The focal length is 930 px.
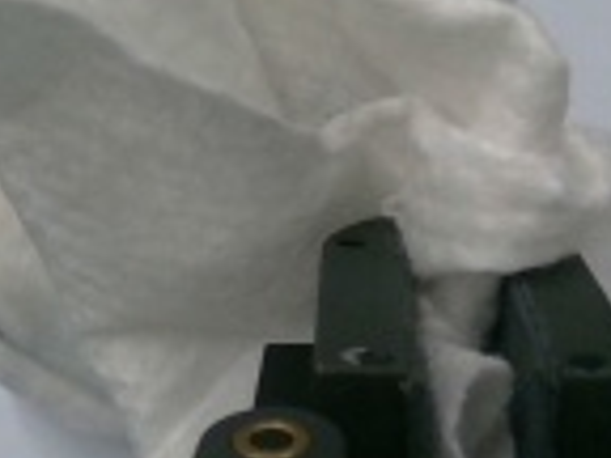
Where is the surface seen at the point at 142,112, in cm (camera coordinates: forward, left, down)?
(9.0, 1.6, -1.1)

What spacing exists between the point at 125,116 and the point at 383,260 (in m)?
0.029

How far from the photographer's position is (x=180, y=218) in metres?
0.100

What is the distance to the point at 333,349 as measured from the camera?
0.079 meters

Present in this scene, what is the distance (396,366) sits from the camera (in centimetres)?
7.6

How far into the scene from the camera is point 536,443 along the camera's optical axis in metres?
0.081

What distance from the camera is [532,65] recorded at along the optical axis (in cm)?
10.0

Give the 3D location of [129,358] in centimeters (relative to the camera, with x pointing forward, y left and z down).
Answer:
(12.2, 2.3, 1.7)

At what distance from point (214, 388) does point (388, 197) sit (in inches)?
1.50

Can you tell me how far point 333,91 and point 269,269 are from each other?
25mm

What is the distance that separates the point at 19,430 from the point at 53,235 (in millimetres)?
217

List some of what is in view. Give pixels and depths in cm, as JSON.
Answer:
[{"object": "crumpled white wet wipe", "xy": [188, 99], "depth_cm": 8.9}]

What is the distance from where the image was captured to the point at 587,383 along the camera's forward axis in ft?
0.248

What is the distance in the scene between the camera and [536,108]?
10.2 cm

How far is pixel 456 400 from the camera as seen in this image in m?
0.089
